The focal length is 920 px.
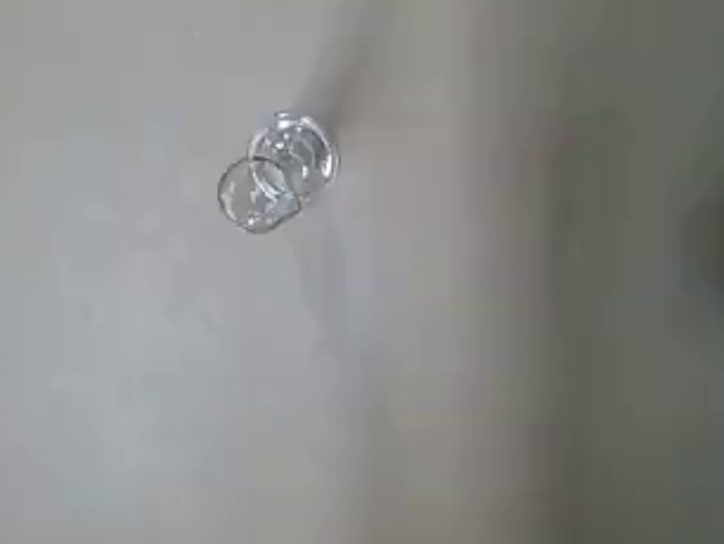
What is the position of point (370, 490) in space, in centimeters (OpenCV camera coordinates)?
(0.5, 15.3, 63.9)

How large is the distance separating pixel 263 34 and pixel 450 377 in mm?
256

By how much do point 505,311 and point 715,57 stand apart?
0.672ft

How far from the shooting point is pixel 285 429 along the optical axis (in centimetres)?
62.9

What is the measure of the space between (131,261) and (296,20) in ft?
0.62

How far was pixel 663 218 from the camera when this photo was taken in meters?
0.61

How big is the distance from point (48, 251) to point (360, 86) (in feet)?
0.77

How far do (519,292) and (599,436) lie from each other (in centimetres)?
11.7

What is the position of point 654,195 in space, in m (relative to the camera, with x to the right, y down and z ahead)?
(0.187, -0.049, 0.608)

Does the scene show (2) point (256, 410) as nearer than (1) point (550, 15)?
No

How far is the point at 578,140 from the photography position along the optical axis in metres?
0.60

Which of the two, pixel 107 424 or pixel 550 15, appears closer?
pixel 550 15

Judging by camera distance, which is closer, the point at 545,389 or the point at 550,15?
the point at 550,15

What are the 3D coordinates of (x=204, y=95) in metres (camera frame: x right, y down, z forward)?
(-0.101, -0.113, 0.588)

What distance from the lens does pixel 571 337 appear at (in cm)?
62.3

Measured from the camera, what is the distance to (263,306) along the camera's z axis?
61.4 cm

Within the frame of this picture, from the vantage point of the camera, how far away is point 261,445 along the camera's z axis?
0.63 meters

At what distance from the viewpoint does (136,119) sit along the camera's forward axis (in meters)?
0.59

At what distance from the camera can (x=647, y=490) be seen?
2.111 ft

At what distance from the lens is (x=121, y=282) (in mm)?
608

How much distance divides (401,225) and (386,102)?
7.9cm
